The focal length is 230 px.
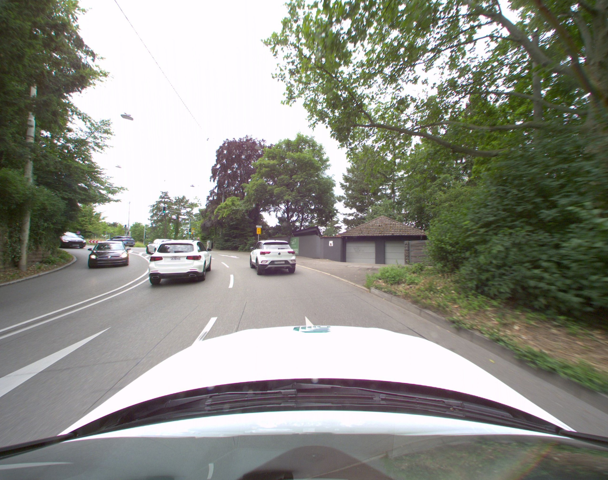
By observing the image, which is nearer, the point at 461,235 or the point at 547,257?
the point at 547,257

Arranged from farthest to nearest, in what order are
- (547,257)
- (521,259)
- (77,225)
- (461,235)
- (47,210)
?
(77,225) > (47,210) > (461,235) > (521,259) > (547,257)

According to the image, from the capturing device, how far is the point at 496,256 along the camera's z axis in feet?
11.5

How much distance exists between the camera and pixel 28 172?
11.0m

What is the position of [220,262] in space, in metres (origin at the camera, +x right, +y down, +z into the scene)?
(-5.70, 1.53, 15.89)

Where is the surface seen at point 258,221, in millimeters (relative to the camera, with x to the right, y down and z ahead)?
(-7656, -3043, 38475)

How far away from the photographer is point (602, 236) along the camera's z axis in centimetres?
250

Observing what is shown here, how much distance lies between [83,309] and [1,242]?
8.38 m

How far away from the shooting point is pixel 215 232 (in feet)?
118

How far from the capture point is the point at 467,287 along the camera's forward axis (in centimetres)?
481

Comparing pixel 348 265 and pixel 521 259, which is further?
pixel 348 265

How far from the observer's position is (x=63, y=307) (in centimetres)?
591

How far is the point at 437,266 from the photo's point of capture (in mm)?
6643

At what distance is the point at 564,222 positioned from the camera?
11.8ft

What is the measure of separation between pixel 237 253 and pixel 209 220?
10.1 metres

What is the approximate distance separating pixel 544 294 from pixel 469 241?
1825 millimetres

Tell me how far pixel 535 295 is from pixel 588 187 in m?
1.61

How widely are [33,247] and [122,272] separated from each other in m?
4.17

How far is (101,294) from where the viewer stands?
23.7 feet

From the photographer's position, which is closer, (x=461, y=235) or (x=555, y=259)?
(x=555, y=259)

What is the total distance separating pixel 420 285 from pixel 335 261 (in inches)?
476

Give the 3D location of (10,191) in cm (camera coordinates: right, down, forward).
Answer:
(-1170, -192, 939)

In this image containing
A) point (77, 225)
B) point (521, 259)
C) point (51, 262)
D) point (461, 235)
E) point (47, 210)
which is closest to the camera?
point (521, 259)
